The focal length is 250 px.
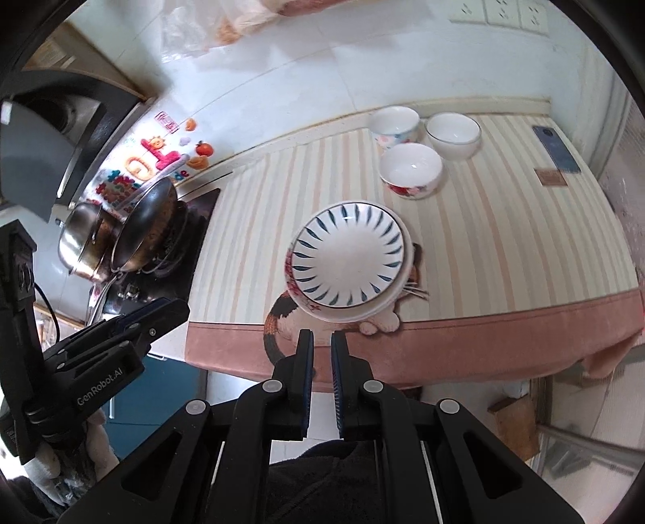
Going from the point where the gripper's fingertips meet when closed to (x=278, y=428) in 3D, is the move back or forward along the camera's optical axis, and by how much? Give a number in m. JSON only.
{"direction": "back", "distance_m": 0.067}

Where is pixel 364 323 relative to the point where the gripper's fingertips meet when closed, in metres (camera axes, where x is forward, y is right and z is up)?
(0.236, 0.061, -0.037)

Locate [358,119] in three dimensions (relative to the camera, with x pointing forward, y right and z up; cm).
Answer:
(52.2, 8.7, 37.4)

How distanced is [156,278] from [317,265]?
53.9 cm

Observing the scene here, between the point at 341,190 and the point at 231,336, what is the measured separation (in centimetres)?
36.2

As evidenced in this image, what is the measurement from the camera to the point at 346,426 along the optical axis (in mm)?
62

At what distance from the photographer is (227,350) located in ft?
1.439

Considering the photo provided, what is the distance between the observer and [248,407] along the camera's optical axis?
63mm

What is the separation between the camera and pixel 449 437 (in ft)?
0.159

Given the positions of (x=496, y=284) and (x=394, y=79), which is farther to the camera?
(x=394, y=79)

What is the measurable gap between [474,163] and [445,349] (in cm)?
36.1

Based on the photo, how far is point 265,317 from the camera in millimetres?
437

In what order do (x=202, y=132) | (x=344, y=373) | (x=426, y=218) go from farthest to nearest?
(x=202, y=132) → (x=426, y=218) → (x=344, y=373)

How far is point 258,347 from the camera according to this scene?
41.5 cm

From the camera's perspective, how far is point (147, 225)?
0.631 metres

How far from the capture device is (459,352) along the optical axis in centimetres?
29.9

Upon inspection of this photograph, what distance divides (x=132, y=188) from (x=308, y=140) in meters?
0.725

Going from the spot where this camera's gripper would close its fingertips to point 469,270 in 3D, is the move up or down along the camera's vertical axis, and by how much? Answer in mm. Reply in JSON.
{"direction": "up", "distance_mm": 41}

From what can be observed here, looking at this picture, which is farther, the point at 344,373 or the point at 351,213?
the point at 351,213

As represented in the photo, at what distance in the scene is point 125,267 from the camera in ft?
1.621

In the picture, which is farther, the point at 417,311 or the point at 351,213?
the point at 351,213

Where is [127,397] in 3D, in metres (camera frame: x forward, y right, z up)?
(0.775, -0.899, -0.568)

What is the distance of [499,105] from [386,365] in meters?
0.645

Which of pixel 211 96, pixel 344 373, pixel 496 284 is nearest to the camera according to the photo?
pixel 344 373

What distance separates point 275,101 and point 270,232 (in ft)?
1.067

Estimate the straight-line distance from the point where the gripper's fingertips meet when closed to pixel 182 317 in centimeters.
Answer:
10.6

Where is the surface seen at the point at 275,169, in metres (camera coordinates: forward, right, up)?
(0.602, -0.124, 0.271)
